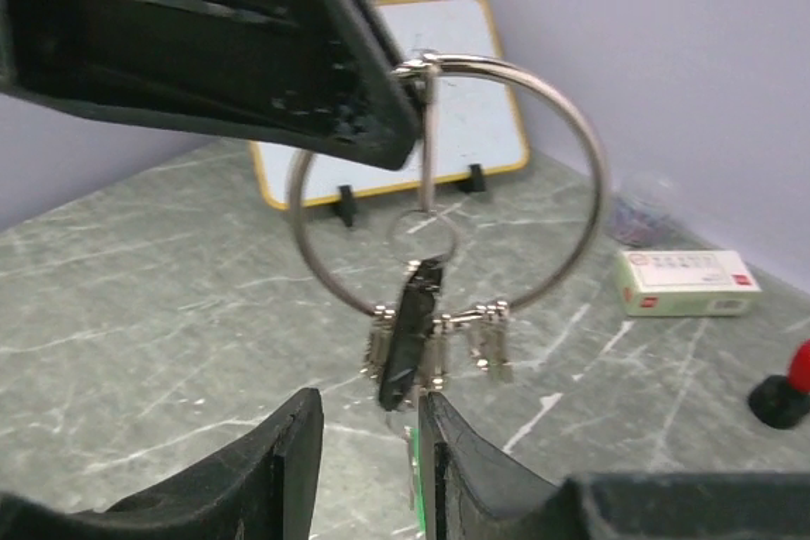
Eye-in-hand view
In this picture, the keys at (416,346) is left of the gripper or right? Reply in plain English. Easy: right.
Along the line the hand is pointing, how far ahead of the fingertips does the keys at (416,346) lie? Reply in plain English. 20 mm ahead.
